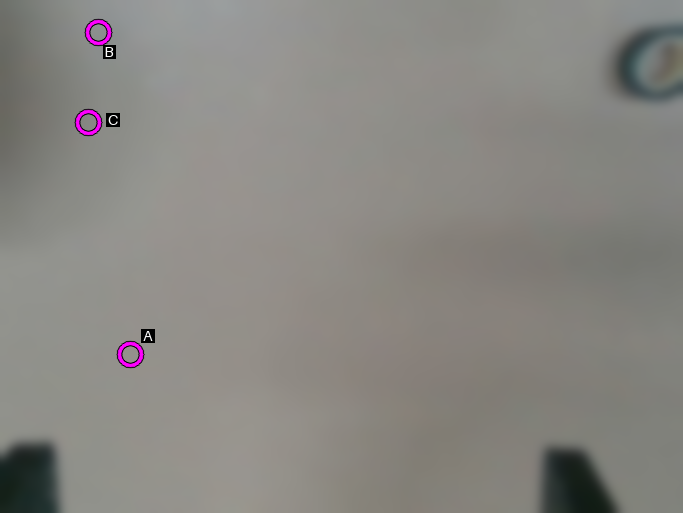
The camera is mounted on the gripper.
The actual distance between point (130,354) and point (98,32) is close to 25.0 cm.
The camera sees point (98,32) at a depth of 59.1 cm.
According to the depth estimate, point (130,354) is 66.2 cm from the camera.
